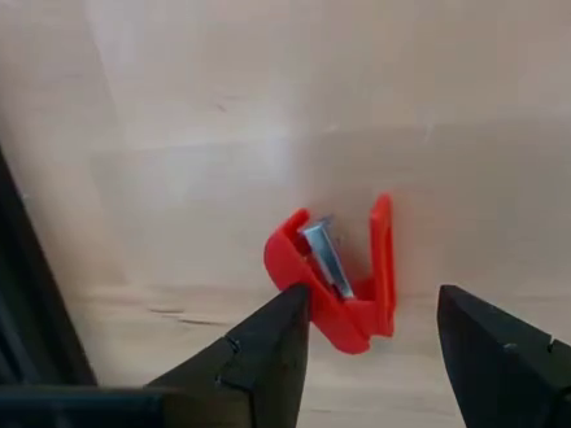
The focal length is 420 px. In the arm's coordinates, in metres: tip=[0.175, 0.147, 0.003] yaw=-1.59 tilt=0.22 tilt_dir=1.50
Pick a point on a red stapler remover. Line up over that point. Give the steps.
Red stapler remover: at (338, 274)
Where the gripper would land: (373, 307)
Gap right in the image: about -0.010 m
Gap up in the image: about 0.009 m
Image right, in the arm's axes = (cos(yaw), sin(yaw)) = (cos(-1.59), sin(-1.59)) = (-0.019, -1.000)
Image up, in the arm's axes = (-sin(yaw), cos(yaw)) = (1.000, -0.019)
Move = gap right * image right + gap up * image up = -0.010 * (-0.019, -1.000) + 0.009 * (1.000, -0.019) = (0.009, 0.010) m
Target = tip + move = (0.175, 0.147) + (0.009, 0.010) = (0.184, 0.157) m
Length of the move = sqrt(0.009^2 + 0.010^2) = 0.013 m
Lined up before the move (within 0.02 m)? 0.013 < 0.02, so yes
